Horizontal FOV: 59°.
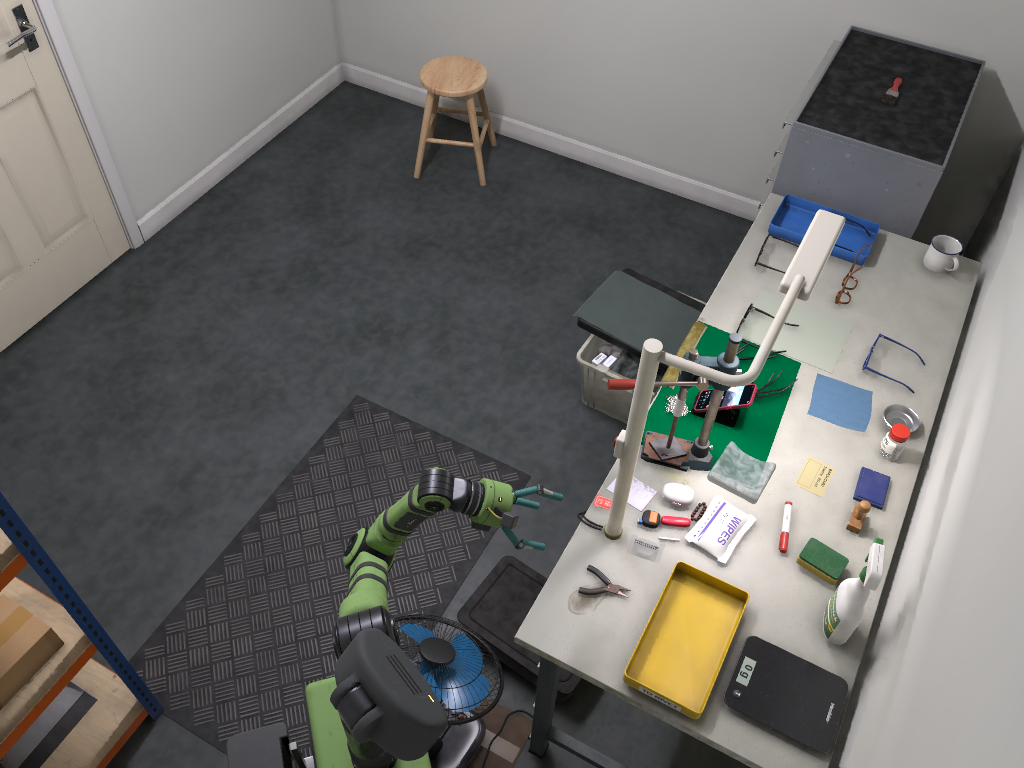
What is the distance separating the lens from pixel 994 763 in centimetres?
98.8

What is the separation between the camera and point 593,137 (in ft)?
13.424

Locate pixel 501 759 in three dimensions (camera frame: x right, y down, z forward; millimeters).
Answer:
(-29, 1030, 2465)

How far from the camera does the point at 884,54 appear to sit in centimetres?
305.1

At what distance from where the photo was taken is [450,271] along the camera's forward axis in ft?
12.162

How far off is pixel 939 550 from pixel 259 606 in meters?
1.918

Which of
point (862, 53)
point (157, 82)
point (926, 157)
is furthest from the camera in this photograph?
point (157, 82)

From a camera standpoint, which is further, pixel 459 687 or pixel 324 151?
pixel 324 151

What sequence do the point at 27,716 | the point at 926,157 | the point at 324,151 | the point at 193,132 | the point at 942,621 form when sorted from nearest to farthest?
the point at 942,621 < the point at 27,716 < the point at 926,157 < the point at 193,132 < the point at 324,151

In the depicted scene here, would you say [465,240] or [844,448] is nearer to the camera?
[844,448]

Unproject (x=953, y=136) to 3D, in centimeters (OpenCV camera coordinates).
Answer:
(135.3, -75.9, 275.4)

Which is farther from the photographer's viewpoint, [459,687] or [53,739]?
[53,739]

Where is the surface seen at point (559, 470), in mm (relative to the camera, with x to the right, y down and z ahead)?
(163, 297, 3086)

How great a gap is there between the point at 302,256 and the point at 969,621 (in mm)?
3009

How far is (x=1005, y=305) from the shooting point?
2135 millimetres

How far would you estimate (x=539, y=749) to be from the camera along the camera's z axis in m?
2.425

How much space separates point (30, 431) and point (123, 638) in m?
0.922

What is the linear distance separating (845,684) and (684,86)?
2.610 meters

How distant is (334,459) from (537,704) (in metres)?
1.232

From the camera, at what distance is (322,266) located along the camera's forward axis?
3.707m

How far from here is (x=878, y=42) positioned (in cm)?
310.1

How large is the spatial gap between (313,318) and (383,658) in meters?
2.462

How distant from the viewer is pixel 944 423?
89.37 inches
